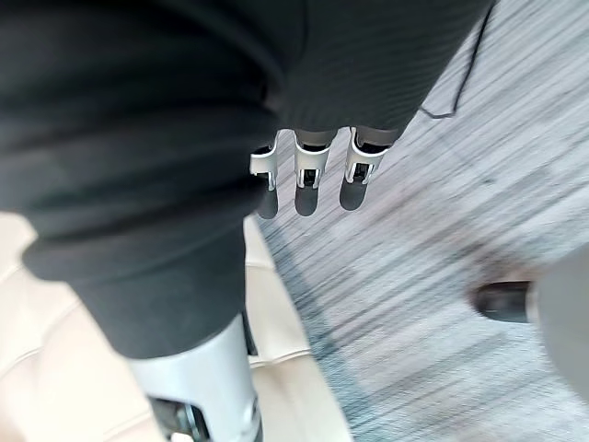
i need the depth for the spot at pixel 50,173 4.2cm
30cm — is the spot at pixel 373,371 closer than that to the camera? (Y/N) N
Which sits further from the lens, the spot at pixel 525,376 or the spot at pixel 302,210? The spot at pixel 525,376
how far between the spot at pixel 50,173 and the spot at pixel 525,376 64.0cm
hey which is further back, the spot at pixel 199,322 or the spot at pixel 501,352 The spot at pixel 501,352
